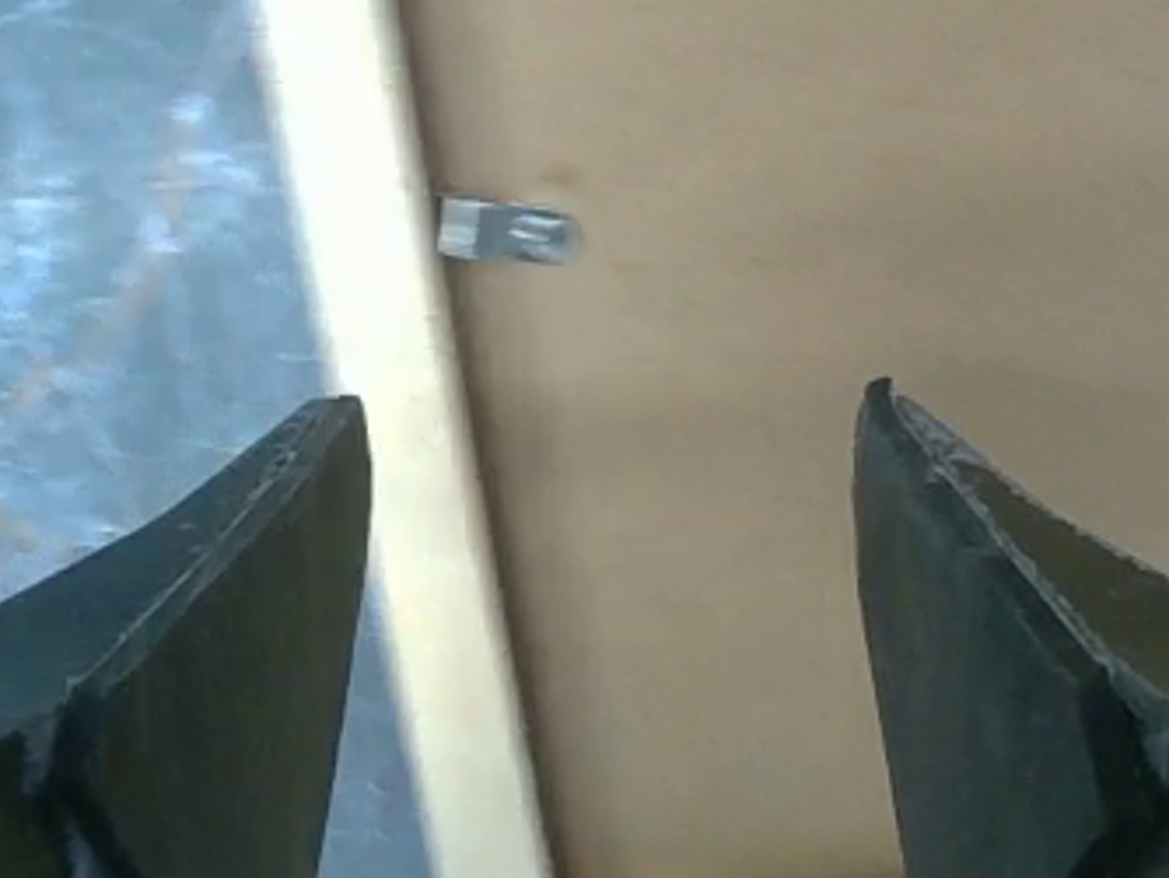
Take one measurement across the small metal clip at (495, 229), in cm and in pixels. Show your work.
Real size ≈ 1.8 cm
Endpoints: (438, 227), (578, 234)
Apparent size = √((578 - 438)² + (234 - 227)²) = 140 px
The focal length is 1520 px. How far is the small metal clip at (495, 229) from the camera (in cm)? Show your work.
Distance from the camera = focal length × real size / apparent size = 1520 × 1.8 / 140 = 19.5 cm
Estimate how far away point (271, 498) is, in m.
0.111
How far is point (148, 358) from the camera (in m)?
0.210
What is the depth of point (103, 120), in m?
0.202
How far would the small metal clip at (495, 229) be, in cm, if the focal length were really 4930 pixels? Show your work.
Distance from the camera = focal length × real size / apparent size = 4930 × 1.8 / 140 = 63.4 cm
